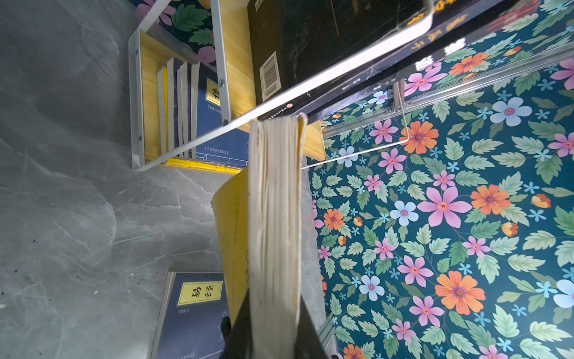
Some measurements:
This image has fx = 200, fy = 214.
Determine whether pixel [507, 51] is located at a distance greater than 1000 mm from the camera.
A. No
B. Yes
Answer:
A.
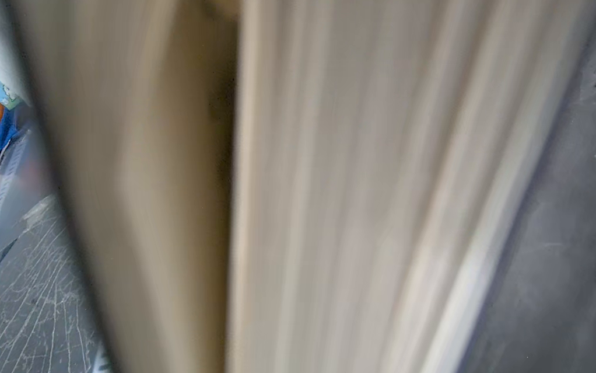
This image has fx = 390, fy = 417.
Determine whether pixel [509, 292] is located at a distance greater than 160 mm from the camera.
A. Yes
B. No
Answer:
A.
